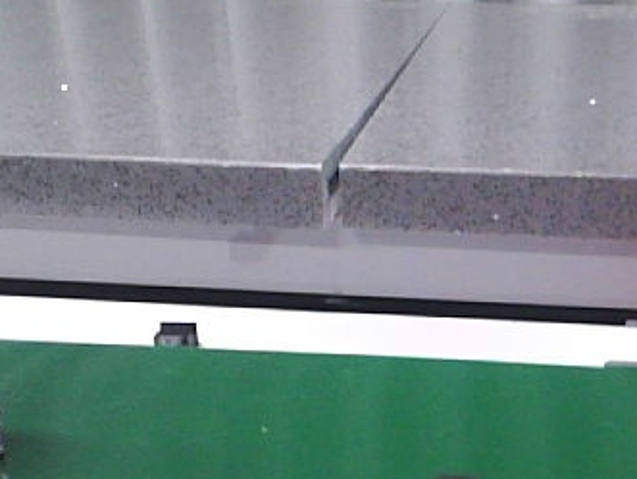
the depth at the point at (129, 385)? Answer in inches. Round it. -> It's 15 inches away.
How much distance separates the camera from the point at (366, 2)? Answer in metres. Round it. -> It's 1.08 metres away.
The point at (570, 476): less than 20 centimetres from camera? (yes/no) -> No.
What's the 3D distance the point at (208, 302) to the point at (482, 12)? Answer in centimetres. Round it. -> Approximately 55 centimetres.
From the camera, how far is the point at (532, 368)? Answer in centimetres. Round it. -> That's 37 centimetres.
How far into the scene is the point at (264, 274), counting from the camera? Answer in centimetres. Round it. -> The camera is 59 centimetres from the point at (264, 274).
